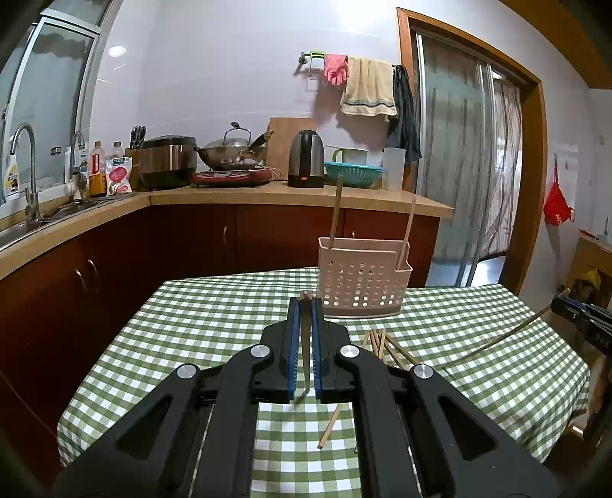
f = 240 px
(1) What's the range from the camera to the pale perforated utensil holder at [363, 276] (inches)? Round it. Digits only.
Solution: 17
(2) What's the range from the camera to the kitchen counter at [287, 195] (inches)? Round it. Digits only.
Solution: 29
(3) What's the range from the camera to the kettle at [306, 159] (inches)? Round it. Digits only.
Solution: 34
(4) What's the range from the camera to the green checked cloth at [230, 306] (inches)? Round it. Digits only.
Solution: 18
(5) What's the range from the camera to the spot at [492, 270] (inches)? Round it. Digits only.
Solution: 71
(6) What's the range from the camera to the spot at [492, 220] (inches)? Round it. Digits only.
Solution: 62
